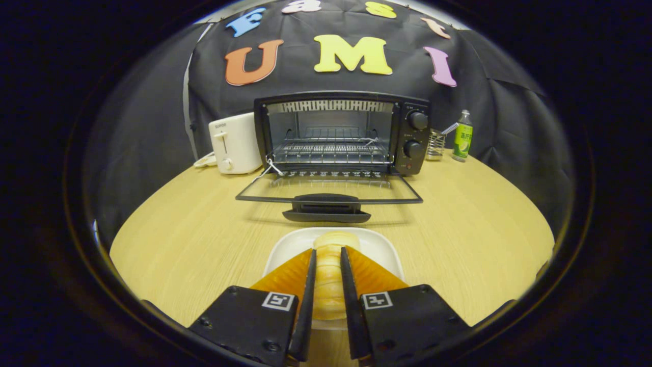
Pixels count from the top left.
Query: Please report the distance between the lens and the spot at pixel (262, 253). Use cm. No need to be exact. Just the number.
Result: 17
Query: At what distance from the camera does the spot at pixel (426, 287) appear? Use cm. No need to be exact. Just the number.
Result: 6
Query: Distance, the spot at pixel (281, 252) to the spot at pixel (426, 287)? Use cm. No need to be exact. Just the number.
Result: 15
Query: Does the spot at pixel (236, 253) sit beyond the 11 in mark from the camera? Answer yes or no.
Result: no
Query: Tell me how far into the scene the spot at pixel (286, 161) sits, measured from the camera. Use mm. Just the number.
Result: 325
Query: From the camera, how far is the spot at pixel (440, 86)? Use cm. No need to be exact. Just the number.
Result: 50
